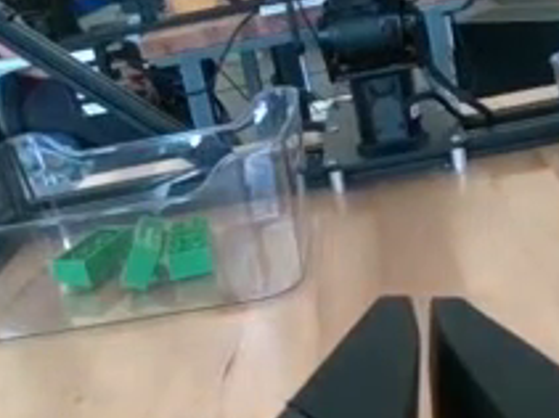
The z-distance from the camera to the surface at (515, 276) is 52.0 centimetres.
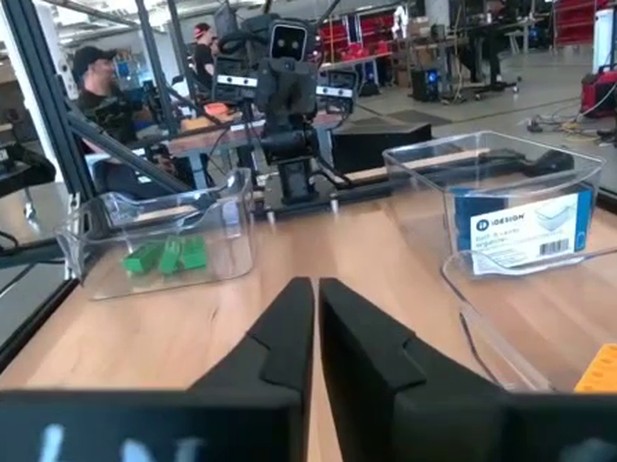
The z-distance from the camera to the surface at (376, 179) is 79.3 centimetres.
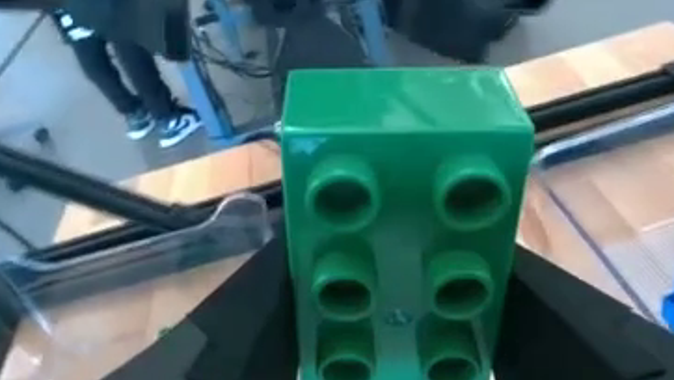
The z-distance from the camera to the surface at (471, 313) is 8.4 centimetres.
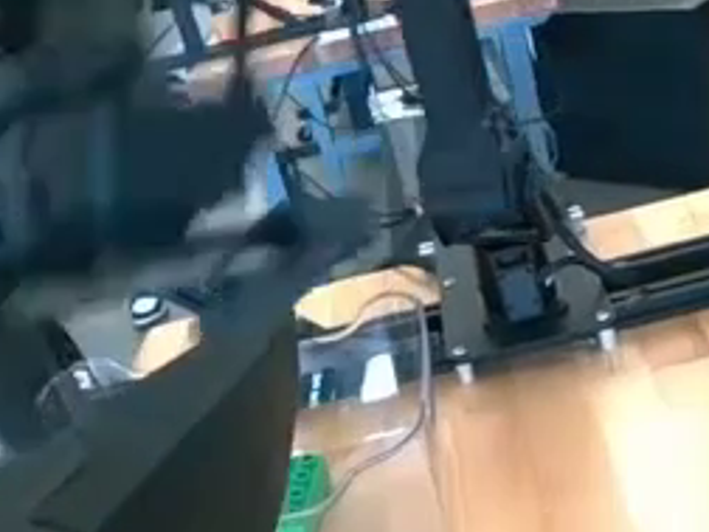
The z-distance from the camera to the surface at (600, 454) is 55.5 centimetres.
